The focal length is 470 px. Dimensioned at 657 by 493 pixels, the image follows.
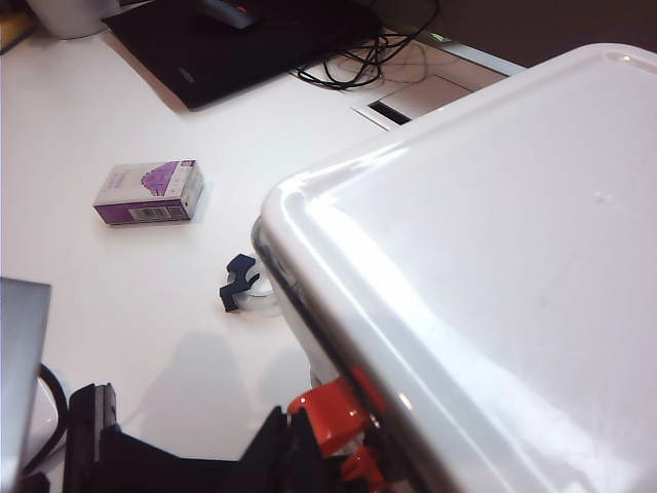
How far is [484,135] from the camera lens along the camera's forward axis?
0.16 metres

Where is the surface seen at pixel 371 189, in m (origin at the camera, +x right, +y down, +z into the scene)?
(0.012, -0.018, 0.148)

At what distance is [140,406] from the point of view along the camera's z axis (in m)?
0.28

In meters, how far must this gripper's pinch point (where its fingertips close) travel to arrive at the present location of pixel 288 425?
0.003

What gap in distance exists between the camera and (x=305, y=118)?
48.9 centimetres

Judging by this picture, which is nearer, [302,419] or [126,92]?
[302,419]

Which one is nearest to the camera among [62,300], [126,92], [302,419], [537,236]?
[302,419]

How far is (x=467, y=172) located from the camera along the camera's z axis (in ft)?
0.49

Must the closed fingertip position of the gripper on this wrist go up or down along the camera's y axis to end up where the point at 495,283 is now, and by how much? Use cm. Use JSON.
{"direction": "up", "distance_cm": 2.7}

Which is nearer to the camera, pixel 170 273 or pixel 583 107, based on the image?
pixel 583 107

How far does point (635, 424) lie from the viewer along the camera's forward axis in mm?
89

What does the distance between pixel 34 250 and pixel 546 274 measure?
0.41 metres

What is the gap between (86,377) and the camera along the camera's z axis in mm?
297

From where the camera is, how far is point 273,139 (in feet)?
1.53

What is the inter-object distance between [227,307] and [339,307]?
21.4 cm

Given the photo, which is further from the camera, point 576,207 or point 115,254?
point 115,254

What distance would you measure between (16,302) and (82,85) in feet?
2.00

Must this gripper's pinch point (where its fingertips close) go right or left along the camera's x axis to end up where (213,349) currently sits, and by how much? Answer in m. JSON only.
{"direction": "left", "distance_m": 0.069}

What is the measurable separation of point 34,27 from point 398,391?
957 millimetres

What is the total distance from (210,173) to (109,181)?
8.7cm

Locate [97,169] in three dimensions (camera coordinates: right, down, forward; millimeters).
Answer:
(-236, -74, 466)

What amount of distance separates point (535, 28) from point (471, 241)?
390 mm

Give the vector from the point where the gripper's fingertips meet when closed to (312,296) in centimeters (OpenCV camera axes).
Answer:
(0.3, -2.4, 2.7)

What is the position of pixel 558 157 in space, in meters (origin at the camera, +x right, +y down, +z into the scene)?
(0.071, -0.028, 0.149)

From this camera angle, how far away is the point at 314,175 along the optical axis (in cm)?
15.4

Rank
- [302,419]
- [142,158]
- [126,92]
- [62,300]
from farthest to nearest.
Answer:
[126,92]
[142,158]
[62,300]
[302,419]

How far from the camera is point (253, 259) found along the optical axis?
0.33 metres
